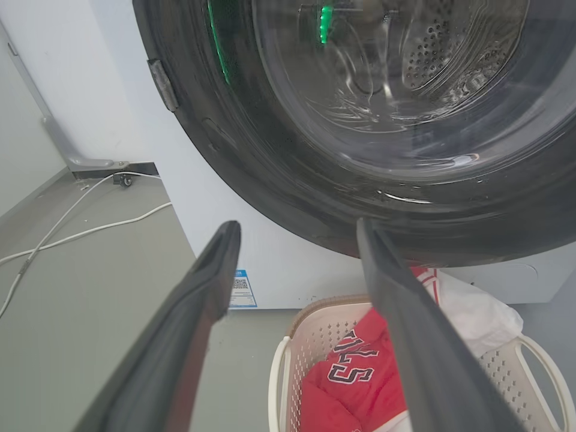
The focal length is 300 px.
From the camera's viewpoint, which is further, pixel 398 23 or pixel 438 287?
pixel 438 287

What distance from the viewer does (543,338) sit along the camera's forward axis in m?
0.469

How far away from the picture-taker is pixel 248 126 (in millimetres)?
306

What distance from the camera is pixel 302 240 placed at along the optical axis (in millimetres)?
437

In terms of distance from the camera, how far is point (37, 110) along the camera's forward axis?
972mm

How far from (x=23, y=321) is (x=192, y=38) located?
29.97 inches

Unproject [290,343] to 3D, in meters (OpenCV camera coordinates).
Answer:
(0.003, 0.164, 0.383)

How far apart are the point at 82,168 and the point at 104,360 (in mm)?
778

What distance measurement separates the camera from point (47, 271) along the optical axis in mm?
794

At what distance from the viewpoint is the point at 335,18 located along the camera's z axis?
29.2cm

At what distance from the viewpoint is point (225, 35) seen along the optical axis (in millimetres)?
266

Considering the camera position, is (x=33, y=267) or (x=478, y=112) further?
(x=33, y=267)

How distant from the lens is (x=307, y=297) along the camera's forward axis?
52.6cm

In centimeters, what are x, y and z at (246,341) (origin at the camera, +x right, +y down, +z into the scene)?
(-7.7, 23.2, 55.7)

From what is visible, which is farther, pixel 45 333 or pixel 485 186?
pixel 45 333

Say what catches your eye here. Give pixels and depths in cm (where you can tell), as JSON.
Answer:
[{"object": "clear glass window", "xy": [387, 78]}, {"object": "washing machine door", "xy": [266, 168], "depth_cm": 32.9}]

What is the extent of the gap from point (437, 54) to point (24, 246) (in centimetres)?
112.2

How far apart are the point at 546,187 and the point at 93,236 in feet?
3.381
